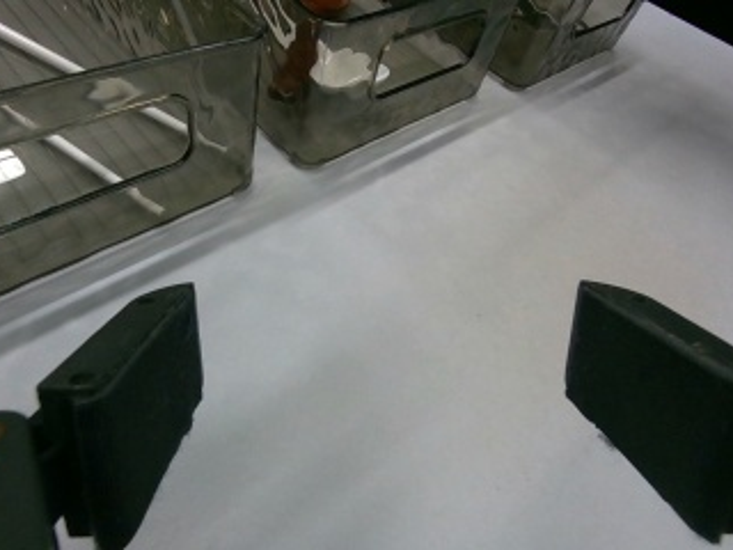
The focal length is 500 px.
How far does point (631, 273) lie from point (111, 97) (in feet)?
0.799

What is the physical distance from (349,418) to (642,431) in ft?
0.365

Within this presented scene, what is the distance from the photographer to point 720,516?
0.070m

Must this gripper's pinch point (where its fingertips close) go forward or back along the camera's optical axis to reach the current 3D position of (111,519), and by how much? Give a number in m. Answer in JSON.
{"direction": "back", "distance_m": 0.048}

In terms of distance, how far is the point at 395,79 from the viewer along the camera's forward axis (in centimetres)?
30.7

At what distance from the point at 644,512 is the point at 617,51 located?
1.224 feet

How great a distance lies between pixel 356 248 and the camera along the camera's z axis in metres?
0.226

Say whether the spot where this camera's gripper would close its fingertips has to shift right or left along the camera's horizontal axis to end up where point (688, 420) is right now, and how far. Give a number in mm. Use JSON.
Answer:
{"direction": "right", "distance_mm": 42}

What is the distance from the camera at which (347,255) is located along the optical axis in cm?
22.2

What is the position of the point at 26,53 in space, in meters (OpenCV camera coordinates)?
(-0.181, -0.118, 0.255)

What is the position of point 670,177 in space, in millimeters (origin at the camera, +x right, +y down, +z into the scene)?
(190, -61, 318)

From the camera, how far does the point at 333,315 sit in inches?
7.94

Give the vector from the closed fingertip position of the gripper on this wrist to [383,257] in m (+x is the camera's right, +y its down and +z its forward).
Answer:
(0.003, -0.015, 0.112)

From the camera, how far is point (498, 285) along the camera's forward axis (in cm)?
23.1

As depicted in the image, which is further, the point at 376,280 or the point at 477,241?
the point at 477,241

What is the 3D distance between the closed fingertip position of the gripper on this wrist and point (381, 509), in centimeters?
8.3

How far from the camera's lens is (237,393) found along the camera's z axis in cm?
17.3

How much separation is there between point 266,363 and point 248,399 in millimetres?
16

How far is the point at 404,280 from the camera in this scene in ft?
0.724

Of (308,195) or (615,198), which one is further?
(615,198)

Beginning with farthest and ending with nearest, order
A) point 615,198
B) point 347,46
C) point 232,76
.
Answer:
1. point 615,198
2. point 347,46
3. point 232,76

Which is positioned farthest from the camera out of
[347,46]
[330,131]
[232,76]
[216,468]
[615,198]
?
[615,198]

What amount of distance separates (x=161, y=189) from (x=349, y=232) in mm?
83

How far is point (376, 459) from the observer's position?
17.0cm

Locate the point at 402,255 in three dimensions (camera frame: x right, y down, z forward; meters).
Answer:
(0.016, -0.009, 0.229)

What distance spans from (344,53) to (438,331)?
121mm

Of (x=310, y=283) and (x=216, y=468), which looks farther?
(x=310, y=283)
